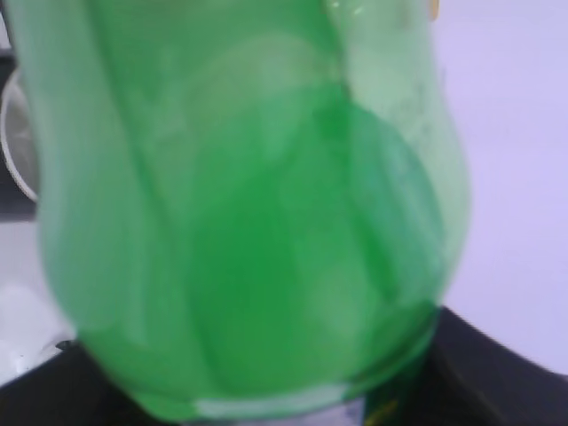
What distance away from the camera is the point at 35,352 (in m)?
0.25

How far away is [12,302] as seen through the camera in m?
0.24

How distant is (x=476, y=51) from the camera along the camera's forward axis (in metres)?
0.34

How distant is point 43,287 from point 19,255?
24 millimetres

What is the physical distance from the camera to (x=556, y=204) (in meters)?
0.30

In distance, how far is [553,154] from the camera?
0.30 metres

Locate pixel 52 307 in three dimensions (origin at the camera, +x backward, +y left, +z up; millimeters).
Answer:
(-262, 139, -66)

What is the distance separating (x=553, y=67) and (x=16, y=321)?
38.4 cm

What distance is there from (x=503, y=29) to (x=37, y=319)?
373 millimetres

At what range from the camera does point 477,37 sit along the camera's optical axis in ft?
1.10

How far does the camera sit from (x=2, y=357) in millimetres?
236

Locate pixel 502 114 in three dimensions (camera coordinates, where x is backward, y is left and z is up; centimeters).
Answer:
(-32.5, -16.0, 6.1)

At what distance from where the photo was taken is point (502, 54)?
330 millimetres

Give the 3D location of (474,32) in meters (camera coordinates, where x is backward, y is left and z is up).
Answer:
(-0.337, -0.144, 0.126)

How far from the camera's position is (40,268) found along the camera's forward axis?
0.25 metres
